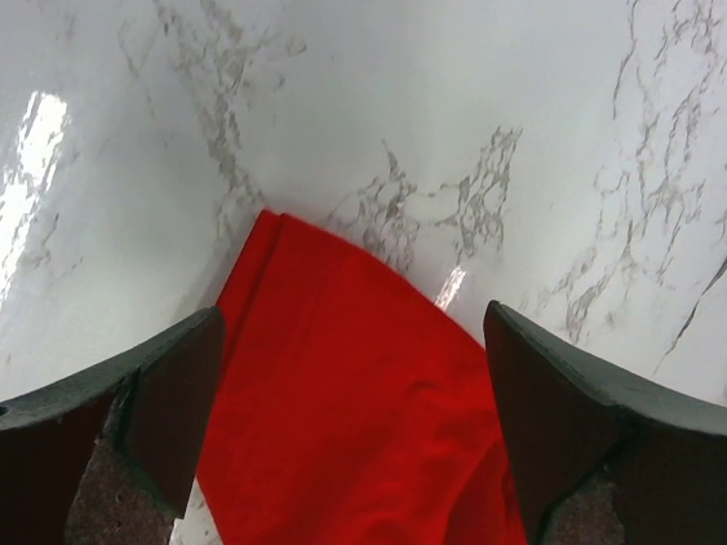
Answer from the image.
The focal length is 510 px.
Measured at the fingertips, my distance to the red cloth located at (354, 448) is 3.2 in.
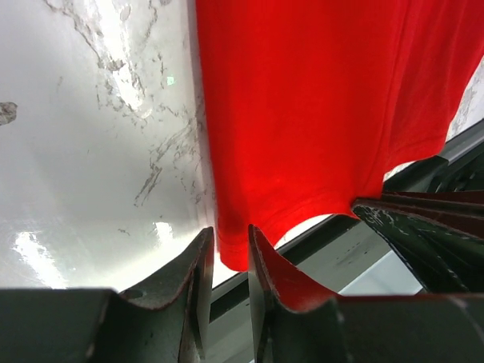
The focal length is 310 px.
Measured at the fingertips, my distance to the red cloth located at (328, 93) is 3.3 in.
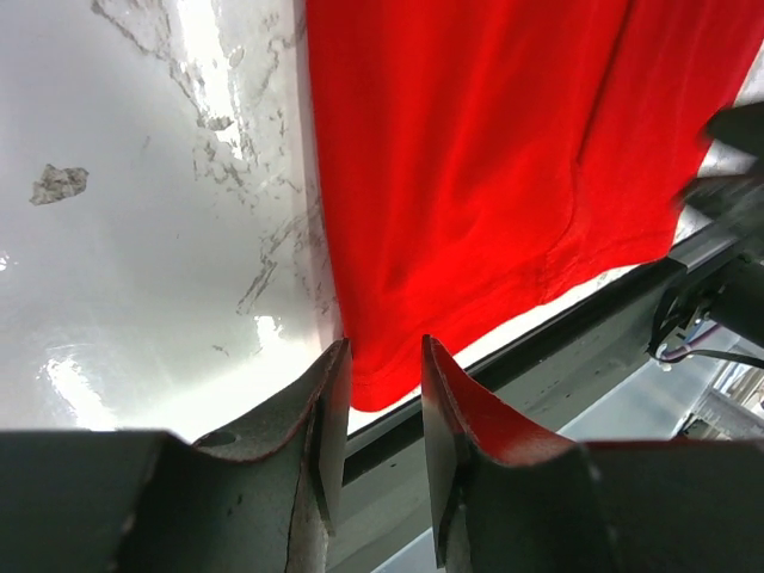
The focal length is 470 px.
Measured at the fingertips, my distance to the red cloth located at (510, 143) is 3.2 in.
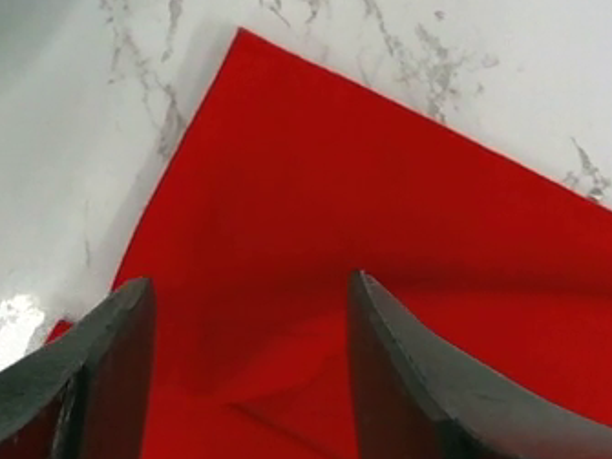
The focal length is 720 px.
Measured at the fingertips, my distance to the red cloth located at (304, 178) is 4.2 in.
